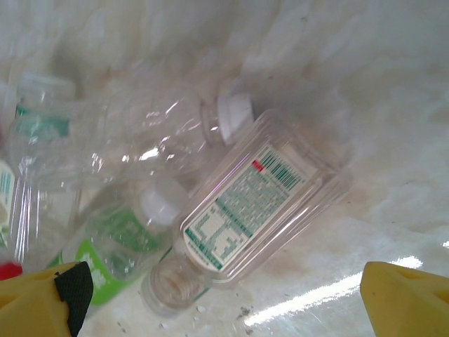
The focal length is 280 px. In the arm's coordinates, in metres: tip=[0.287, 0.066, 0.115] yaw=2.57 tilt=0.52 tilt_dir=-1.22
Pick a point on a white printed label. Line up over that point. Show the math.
White printed label: at (263, 200)
Where the gripper would land: (266, 229)
Offset right in the picture ≈ -0.002 m
Offset up in the picture ≈ 0.014 m
Picture right, in the arm's axes = (cos(yaw), sin(yaw)) = (cos(2.57), sin(2.57)) = (-0.841, 0.541)
Picture up, in the arm's axes = (-sin(yaw), cos(yaw)) = (-0.541, -0.841)
Move = offset right * picture right + offset up * picture up = -0.002 * (-0.841, 0.541) + 0.014 * (-0.541, -0.841) = (-0.006, -0.013) m
New position = tip + move = (0.287, 0.066) + (-0.006, -0.013) = (0.281, 0.053) m
Length of the move = sqrt((-0.006)^2 + (-0.013)^2) = 0.014 m
Already lined up (within 0.02 m)? 0.014 < 0.02, so yes
